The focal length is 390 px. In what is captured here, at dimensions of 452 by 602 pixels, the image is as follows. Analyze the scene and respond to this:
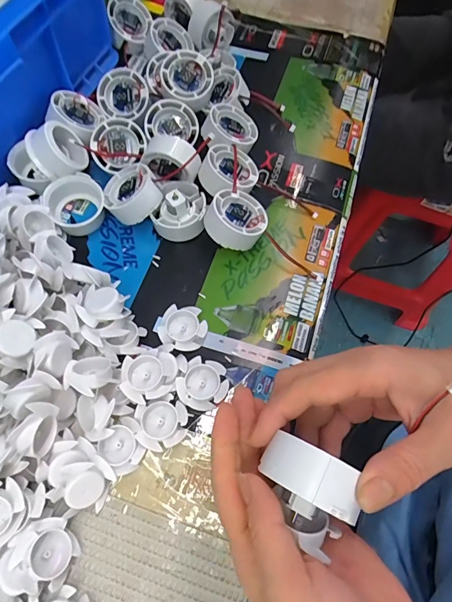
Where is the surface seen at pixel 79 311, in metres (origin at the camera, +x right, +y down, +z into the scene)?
(-0.115, 0.008, 0.303)

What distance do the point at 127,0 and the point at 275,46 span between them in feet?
0.62

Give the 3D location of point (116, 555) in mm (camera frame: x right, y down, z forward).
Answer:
(-76, 178, 269)

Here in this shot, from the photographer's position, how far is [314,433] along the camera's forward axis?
0.24 metres

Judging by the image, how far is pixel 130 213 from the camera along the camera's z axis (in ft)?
1.16

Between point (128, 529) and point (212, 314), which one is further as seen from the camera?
point (212, 314)

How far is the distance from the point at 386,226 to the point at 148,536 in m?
1.19

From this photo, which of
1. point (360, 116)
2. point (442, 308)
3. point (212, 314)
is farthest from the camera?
point (442, 308)

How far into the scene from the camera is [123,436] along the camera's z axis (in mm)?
296

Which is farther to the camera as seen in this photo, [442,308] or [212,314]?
[442,308]

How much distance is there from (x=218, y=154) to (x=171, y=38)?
0.640 feet

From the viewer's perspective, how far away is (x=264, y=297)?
1.146 ft

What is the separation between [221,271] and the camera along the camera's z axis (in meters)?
0.36

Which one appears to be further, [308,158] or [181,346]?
[308,158]

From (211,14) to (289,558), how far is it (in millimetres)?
522

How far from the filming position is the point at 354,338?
1.09 meters

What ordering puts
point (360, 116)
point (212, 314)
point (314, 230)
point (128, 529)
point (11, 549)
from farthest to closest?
point (360, 116) → point (314, 230) → point (212, 314) → point (128, 529) → point (11, 549)

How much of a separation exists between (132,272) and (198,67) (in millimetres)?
228

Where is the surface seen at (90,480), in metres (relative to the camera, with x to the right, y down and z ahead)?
(-0.094, 0.124, 0.266)

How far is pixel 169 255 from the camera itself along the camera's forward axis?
0.37 metres

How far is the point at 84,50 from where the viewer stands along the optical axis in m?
0.41

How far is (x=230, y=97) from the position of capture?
406 mm
